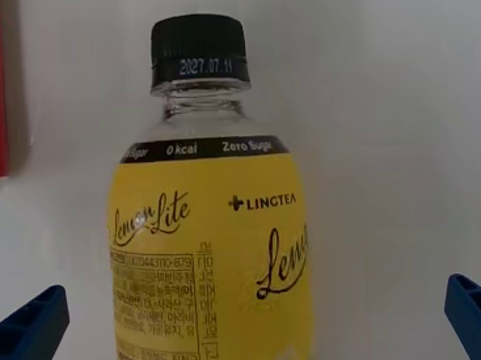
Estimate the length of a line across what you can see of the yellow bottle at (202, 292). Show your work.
Physical span ≈ 5.8 cm
Edges: (113, 298), (309, 285)
Span in the image = √((309 - 113)² + (298 - 285)²) = 196 px
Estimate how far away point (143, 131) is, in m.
0.205
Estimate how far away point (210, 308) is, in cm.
13.6
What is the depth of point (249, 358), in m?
0.138
